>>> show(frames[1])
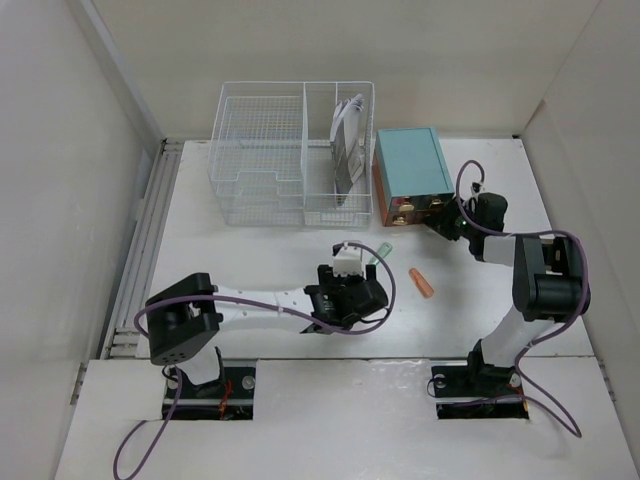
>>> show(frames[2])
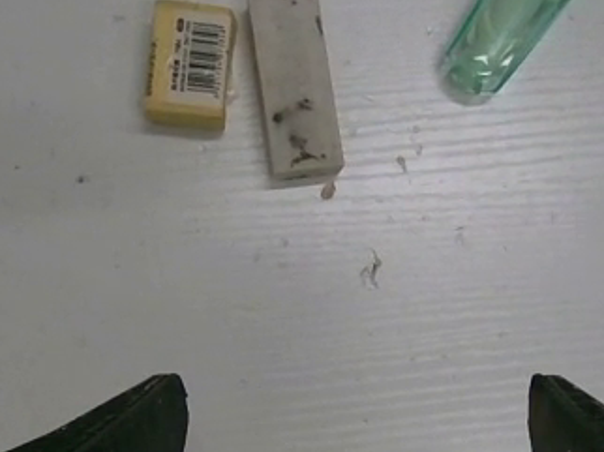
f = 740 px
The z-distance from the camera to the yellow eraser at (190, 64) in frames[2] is 8.0 inches.
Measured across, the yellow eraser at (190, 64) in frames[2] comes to 0.9 inches.
